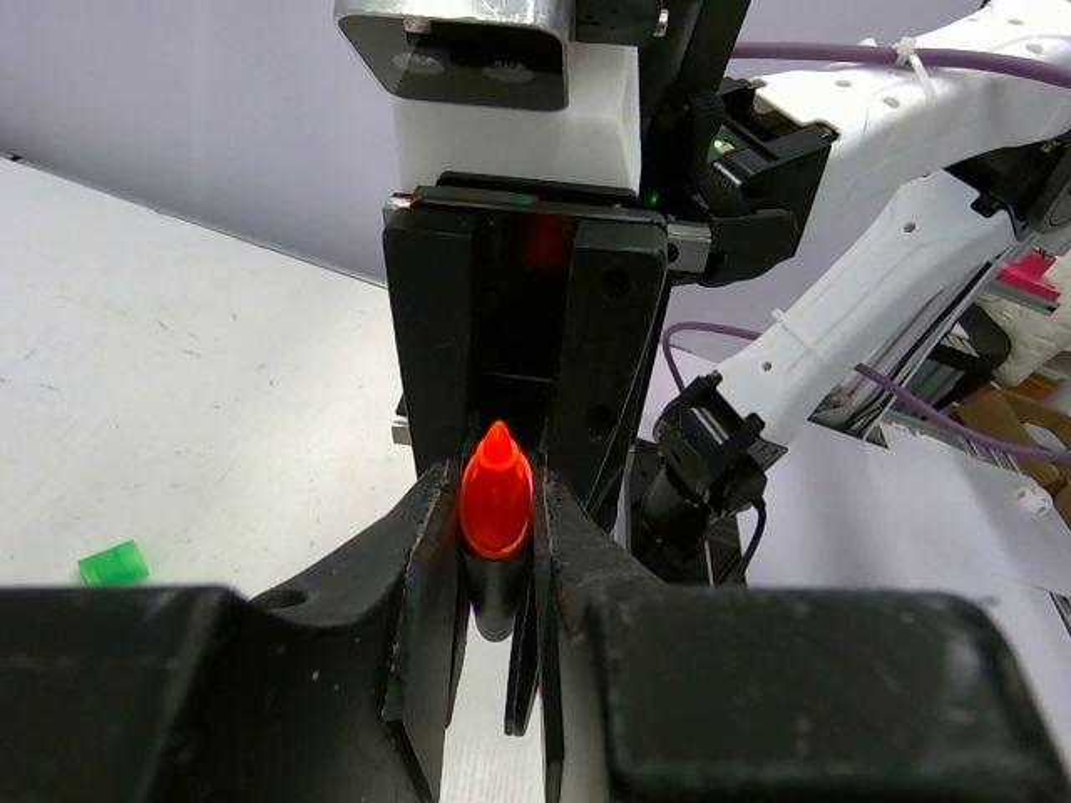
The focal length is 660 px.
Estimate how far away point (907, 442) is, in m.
0.824
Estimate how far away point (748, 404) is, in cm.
45.6
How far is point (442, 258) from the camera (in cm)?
14.7
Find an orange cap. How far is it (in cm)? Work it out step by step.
Position in the image: (496, 485)
Endpoints: (461, 491), (531, 491)
Apparent span = 531 - 461 = 70 px
Real span ≈ 1.3 cm
Distance from the camera = focal length × real span / apparent span = 660 × 1.3 / 70 = 12.3 cm
